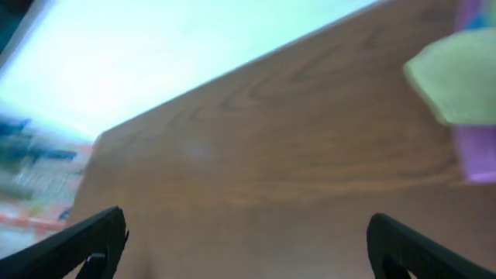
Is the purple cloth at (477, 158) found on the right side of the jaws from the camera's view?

yep

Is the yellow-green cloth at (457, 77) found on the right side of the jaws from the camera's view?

yep

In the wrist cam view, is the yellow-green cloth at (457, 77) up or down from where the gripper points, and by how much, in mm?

11 up

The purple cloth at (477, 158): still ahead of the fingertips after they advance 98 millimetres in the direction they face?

yep

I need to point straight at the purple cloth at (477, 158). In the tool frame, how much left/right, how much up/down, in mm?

247 right and 59 down

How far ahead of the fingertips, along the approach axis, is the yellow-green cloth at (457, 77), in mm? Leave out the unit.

245

